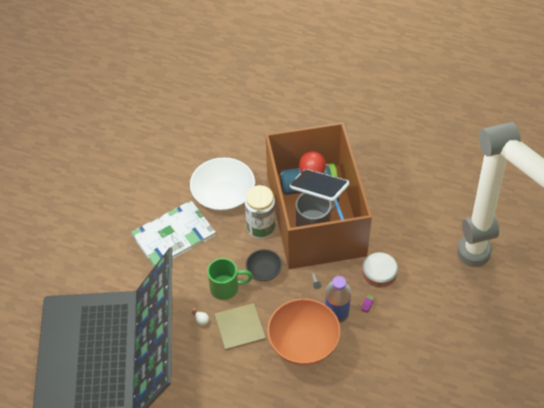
The surface at (x=39, y=185) is how far from the phone at (x=319, y=184) in metres?
Answer: Approx. 0.76 metres
Quick one: depth of the jar at (x=260, y=212) in metres?
Answer: Approx. 2.29 metres
Tell me the distance from the viewpoint to the surface at (x=39, y=185). Use metres.
Answer: Approx. 2.50 metres
Depth of the can at (x=380, y=269) from the viewer in metres?
Answer: Approx. 2.29 metres
What's the distance from my viewpoint to the bowl at (x=263, y=264) in metres?
Answer: Approx. 2.34 metres
Can you tell how far the phone at (x=319, y=184) is from the camera in metres?
Answer: Approx. 2.30 metres
What's the z-distance of the surface at (x=90, y=310) from the camera in metres?
Answer: Approx. 2.26 metres
